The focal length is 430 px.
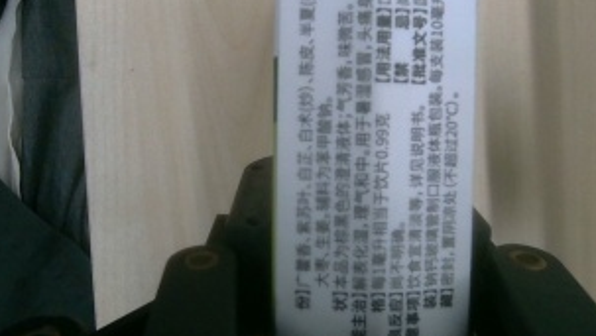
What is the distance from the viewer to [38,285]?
249 millimetres

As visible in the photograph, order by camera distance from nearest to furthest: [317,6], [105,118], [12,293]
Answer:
1. [317,6]
2. [105,118]
3. [12,293]

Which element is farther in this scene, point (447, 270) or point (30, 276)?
point (30, 276)

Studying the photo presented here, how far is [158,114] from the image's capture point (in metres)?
0.170

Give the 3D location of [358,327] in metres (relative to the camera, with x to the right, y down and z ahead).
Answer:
(0.009, 0.025, 0.067)

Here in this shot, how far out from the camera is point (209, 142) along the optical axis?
17.1cm

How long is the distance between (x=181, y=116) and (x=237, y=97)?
2.3cm

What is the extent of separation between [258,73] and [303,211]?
4.51 inches

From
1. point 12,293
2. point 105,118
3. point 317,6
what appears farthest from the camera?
point 12,293

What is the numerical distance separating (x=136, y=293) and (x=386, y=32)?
0.505ft

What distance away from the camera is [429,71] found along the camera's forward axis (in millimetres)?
65

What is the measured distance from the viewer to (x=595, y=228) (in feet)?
0.579

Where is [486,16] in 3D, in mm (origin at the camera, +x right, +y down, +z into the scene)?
(75, -61, 169)

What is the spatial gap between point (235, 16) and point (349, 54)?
4.63 inches

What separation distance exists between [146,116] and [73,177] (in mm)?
118

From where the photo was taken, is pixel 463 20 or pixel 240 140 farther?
pixel 240 140

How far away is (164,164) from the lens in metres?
0.172

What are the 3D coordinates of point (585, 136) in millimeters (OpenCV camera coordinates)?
(117, -13, 173)

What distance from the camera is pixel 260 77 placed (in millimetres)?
170

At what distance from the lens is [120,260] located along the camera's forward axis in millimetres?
174

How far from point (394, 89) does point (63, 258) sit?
251mm

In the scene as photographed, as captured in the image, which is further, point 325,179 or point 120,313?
point 120,313

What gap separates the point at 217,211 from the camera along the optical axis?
173 mm
